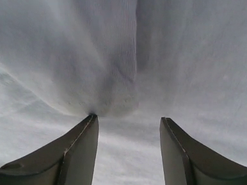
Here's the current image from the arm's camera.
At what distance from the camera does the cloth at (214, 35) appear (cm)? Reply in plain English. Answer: The cloth at (214, 35) has a depth from the camera of 13.4cm.
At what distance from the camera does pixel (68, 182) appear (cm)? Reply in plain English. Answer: Pixel (68, 182) has a depth from the camera of 8.2cm.
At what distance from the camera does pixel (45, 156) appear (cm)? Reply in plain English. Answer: Pixel (45, 156) has a depth from the camera of 8.4cm.
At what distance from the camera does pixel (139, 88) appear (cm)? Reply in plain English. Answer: Pixel (139, 88) has a depth from the camera of 16.1cm.
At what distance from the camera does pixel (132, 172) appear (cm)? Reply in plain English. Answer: Pixel (132, 172) has a depth from the camera of 20.6cm.
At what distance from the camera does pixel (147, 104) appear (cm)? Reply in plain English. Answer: Pixel (147, 104) has a depth from the camera of 16.7cm.
